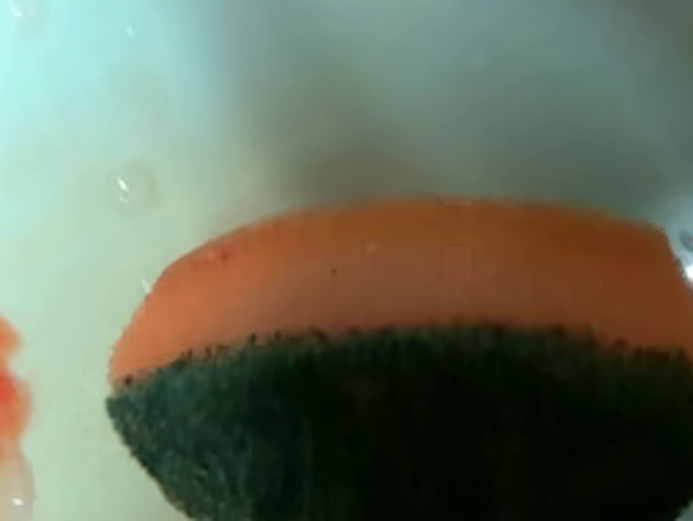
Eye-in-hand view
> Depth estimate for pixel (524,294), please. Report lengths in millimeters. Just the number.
83
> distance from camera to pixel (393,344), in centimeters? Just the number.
8
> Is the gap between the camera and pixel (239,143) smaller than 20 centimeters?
Yes
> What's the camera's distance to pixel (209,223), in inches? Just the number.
4
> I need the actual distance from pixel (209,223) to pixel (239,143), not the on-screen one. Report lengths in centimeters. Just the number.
1
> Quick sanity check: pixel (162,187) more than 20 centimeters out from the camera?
No
